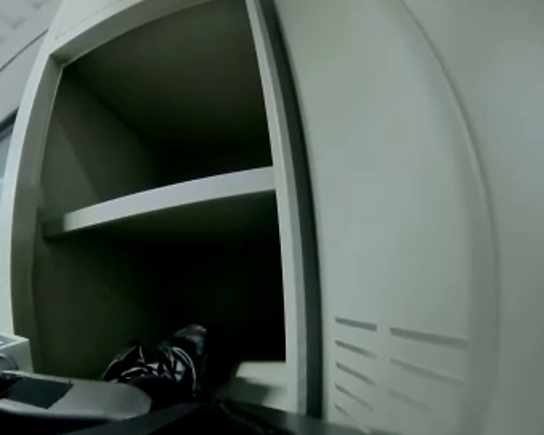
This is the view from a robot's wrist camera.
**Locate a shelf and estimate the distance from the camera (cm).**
[166, 201], 19.8 cm

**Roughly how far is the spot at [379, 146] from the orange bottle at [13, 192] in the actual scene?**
Not in the image

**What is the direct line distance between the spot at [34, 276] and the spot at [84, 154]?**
18.6 cm

